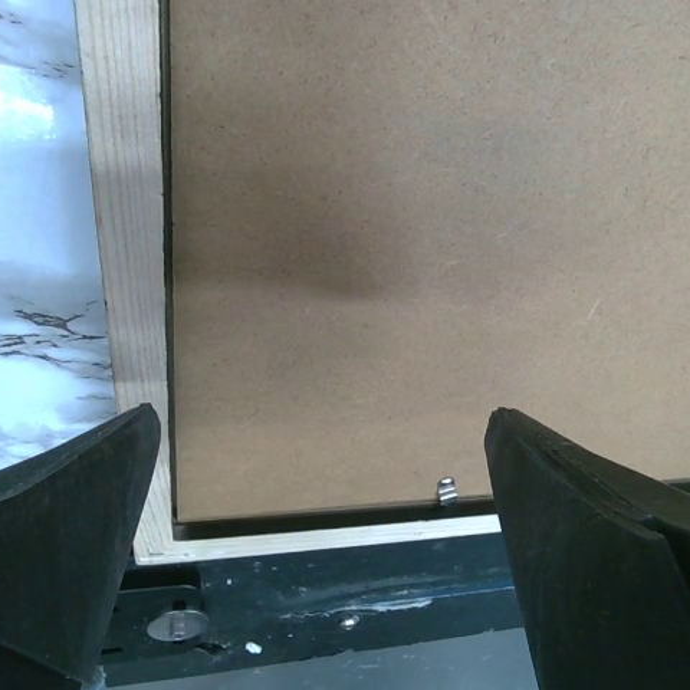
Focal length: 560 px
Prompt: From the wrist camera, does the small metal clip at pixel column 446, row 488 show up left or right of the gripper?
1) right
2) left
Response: 1

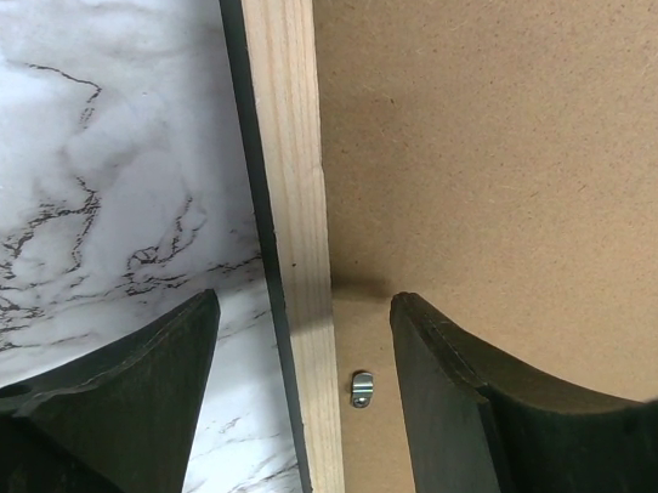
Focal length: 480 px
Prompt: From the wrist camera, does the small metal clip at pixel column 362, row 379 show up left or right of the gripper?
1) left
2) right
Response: 2

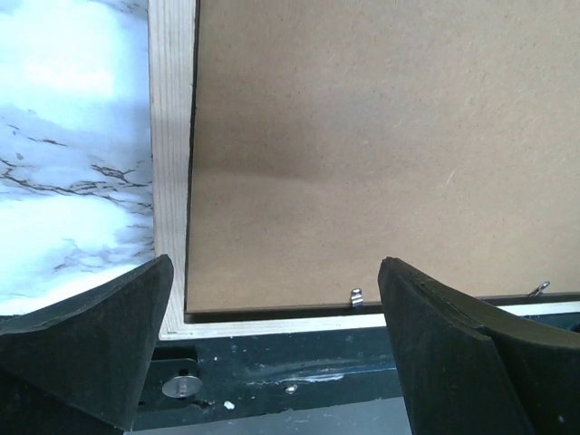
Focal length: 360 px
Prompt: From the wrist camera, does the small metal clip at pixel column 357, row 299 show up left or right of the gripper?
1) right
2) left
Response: 1

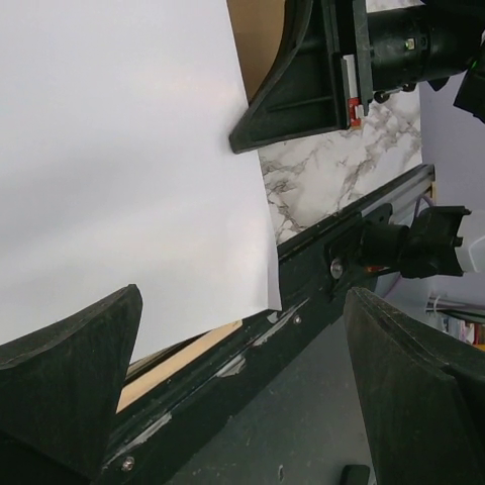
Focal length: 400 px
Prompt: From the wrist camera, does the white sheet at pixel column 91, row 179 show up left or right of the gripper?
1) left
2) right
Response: 1

